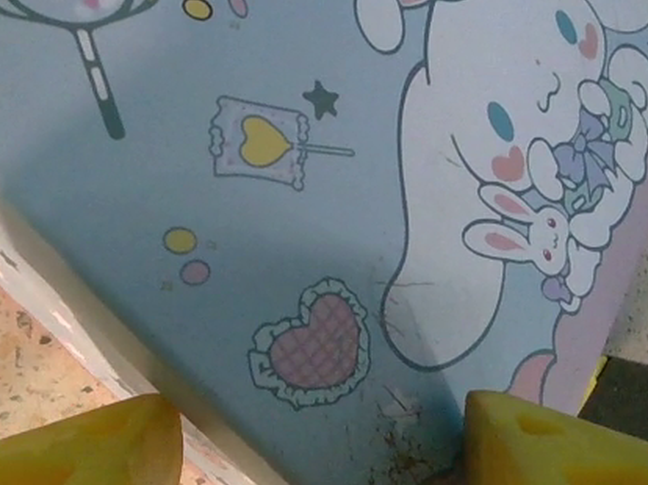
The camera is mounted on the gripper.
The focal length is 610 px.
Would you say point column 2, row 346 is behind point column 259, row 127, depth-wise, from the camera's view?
Yes
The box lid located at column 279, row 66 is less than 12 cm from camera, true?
Yes
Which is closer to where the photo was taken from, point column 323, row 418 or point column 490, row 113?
Point column 323, row 418
